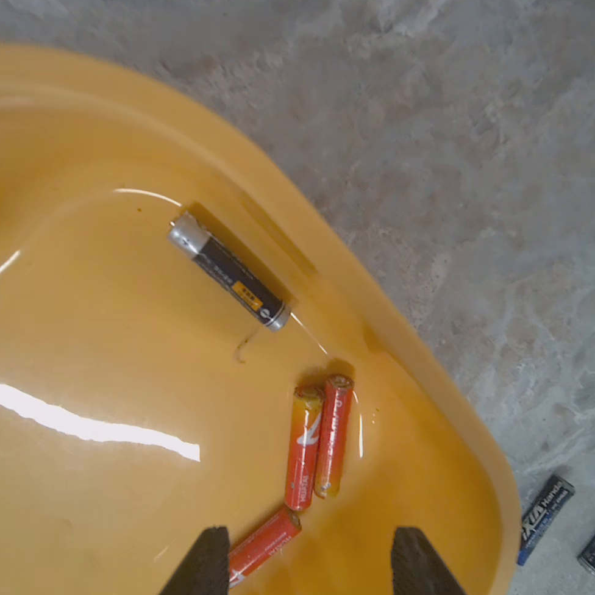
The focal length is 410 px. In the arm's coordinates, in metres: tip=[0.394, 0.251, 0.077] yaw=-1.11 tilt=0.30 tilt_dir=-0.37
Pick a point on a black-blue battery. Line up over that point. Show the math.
Black-blue battery: at (556, 491)
Where the gripper would land: (276, 414)
Offset right in the picture: about 0.130 m
Offset up in the picture: about -0.050 m
Picture right, in the arm's axes = (cos(yaw), sin(yaw)) = (cos(-1.11), sin(-1.11)) = (0.445, -0.896)
Picture up, in the arm's axes = (-sin(yaw), cos(yaw)) = (0.896, 0.445)
Move = offset right * picture right + offset up * picture up = 0.130 * (0.445, -0.896) + (-0.050) * (0.896, 0.445) = (0.013, -0.139) m
Target = tip + move = (0.394, 0.251) + (0.013, -0.139) = (0.407, 0.112) m
Length of the move = sqrt(0.013^2 + (-0.139)^2) = 0.140 m
Lined up before the move (within 0.02 m)? 0.140 >= 0.02, so no
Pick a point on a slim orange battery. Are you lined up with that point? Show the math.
Slim orange battery: at (337, 389)
Where the gripper would land: (276, 414)
Offset right in the picture: about 0.021 m
Offset up in the picture: about 0.011 m
Picture right, in the arm's axes = (cos(yaw), sin(yaw)) = (cos(-1.11), sin(-1.11)) = (0.445, -0.896)
Picture up, in the arm's axes = (-sin(yaw), cos(yaw)) = (0.896, 0.445)
Move = offset right * picture right + offset up * picture up = 0.021 * (0.445, -0.896) + 0.011 * (0.896, 0.445) = (0.019, -0.014) m
Target = tip + move = (0.394, 0.251) + (0.019, -0.014) = (0.413, 0.237) m
Length of the move = sqrt(0.019^2 + (-0.014)^2) = 0.024 m
Lined up (within 0.02 m)? 0.024 >= 0.02, so no
